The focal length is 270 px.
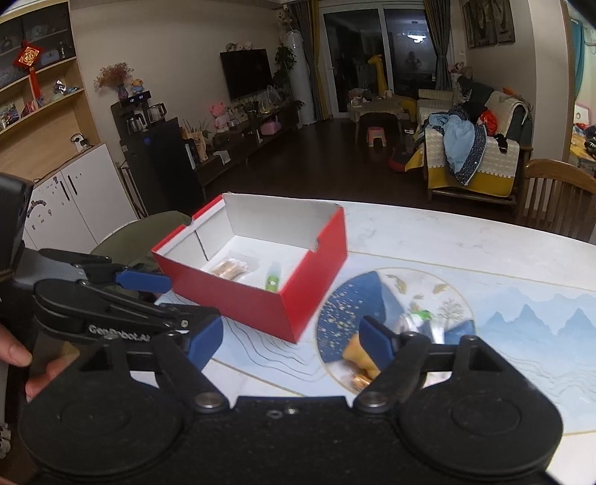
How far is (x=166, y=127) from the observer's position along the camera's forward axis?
74.49 inches

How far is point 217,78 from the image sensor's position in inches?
101.87

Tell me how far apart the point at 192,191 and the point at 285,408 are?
2.537 meters

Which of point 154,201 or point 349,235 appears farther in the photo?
point 154,201

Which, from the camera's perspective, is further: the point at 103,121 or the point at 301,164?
the point at 301,164

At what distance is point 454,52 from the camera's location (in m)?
2.769

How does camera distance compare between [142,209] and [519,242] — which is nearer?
[519,242]

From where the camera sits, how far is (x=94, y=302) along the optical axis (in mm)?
136

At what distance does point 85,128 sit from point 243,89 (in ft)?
7.128

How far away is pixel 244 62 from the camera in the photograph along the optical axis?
2884 mm

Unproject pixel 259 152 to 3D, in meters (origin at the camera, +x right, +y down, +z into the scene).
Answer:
(-0.445, -1.378, 3.426)

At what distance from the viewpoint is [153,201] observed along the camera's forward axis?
2.130 m

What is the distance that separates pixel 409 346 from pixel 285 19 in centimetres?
478.4

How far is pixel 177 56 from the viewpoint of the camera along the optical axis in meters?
2.020

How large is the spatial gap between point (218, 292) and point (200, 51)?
3059mm

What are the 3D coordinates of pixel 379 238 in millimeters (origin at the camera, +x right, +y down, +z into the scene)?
(164, -39, 519)

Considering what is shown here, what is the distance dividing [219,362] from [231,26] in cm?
371.9

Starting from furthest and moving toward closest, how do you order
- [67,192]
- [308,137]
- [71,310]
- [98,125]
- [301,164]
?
[308,137]
[301,164]
[98,125]
[67,192]
[71,310]

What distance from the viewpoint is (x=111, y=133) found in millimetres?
1715

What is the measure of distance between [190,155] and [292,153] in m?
1.279

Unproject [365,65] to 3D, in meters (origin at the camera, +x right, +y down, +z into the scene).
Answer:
(1.138, -3.081, 3.555)

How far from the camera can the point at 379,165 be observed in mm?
2489

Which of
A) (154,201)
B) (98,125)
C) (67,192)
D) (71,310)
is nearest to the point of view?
(71,310)
